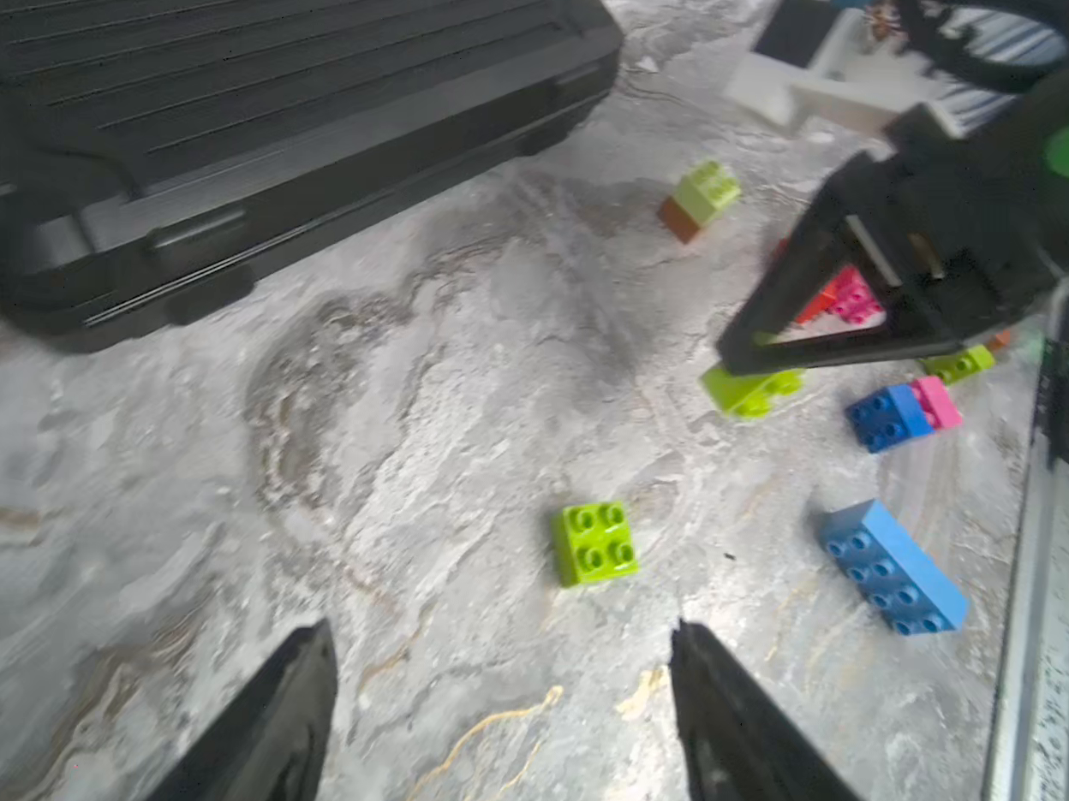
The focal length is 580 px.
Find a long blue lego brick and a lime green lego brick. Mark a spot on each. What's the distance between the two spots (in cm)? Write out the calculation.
Long blue lego brick: at (890, 566), depth ≈ 29.3 cm
Lime green lego brick: at (588, 527), depth ≈ 26.3 cm
Difference across the image ≈ 16.1 cm
Depth difference = 29.3 - 26.3 = 3.0 cm
Total distance = √(difference across the image² + depth difference²) = √(16.1² + 3.0²) = 16.4 cm
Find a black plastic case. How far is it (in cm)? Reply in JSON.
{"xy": [159, 117], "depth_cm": 22.8}
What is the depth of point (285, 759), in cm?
7.2
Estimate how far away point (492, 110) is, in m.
0.31
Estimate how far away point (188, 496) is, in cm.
23.9
